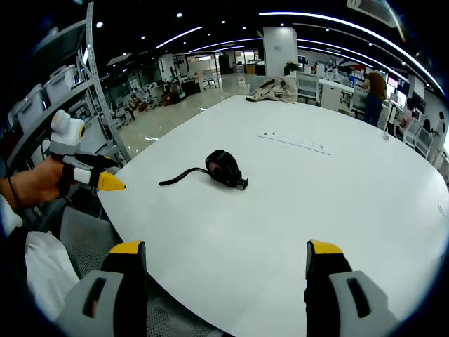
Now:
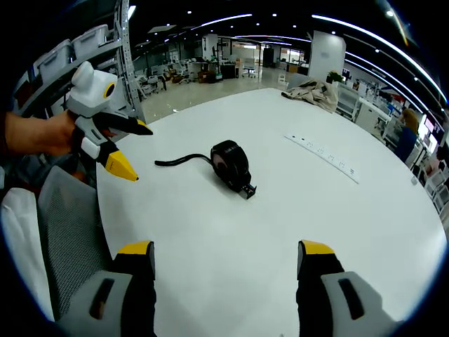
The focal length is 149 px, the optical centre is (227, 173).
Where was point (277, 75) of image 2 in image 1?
[236, 79]
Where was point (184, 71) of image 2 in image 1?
[148, 98]
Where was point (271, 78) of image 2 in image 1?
[232, 84]
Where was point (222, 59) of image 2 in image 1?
[181, 77]
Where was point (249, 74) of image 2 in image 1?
[210, 86]
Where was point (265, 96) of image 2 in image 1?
[232, 104]
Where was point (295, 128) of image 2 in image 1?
[264, 125]
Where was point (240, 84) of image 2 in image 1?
[203, 98]
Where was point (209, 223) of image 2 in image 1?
[221, 215]
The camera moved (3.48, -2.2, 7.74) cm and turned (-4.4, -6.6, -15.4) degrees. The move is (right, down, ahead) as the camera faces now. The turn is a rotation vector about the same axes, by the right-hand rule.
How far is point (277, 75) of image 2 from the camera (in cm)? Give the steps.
Match in image 1: (236, 79)
Lens distortion: too large to triangulate
Depth ≈ 448.2 cm
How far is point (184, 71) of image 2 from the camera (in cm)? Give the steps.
Match in image 1: (148, 98)
Lens distortion: too large to triangulate
Depth ≈ 419.3 cm
